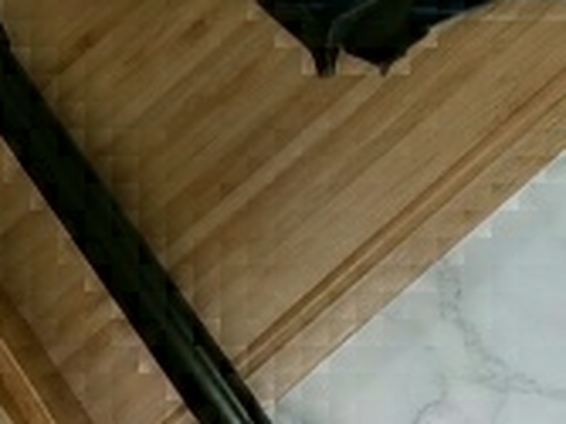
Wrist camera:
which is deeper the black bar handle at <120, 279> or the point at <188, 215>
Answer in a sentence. Of the black bar handle at <120, 279> and the point at <188, 215>, the camera is farther from the point at <188, 215>.
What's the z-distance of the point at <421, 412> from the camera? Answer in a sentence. The point at <421, 412> appears at a camera distance of 44.5 cm.
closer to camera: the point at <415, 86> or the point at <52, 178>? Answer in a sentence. Of the point at <52, 178> and the point at <415, 86>, the one nearer the lens is the point at <52, 178>.
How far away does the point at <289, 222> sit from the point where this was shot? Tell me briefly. The point at <289, 222> sits 44.1 cm from the camera.
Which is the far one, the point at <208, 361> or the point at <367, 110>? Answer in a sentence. Depth comparison of the point at <208, 361> and the point at <367, 110>: the farther is the point at <367, 110>.
